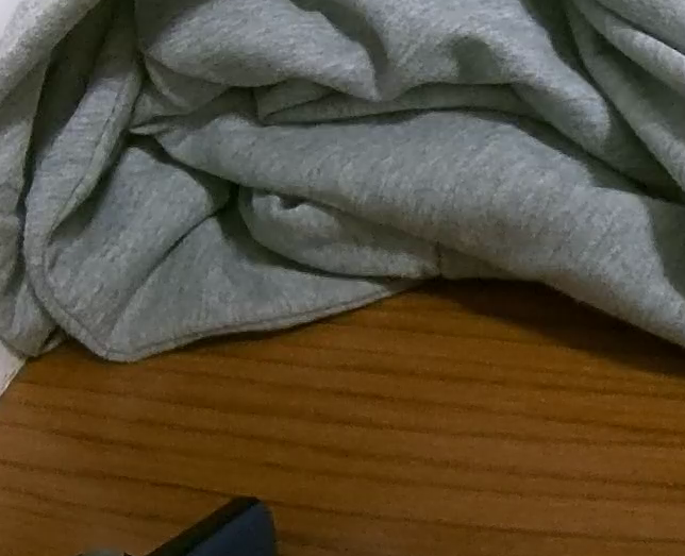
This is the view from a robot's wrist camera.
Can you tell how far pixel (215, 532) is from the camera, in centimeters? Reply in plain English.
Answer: 12.5 centimetres or so.
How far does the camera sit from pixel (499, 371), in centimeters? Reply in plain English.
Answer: Its depth is about 20.3 centimetres.
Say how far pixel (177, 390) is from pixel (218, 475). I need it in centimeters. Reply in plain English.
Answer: roughly 3.6 centimetres
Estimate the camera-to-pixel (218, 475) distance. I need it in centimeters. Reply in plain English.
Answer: 18.8 centimetres.
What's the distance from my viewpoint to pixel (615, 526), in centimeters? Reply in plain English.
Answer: Roughly 15.7 centimetres.
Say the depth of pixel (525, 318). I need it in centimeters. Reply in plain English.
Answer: 21.8 centimetres or so.
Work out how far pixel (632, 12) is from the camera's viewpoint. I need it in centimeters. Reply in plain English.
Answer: Maybe 18.4 centimetres.
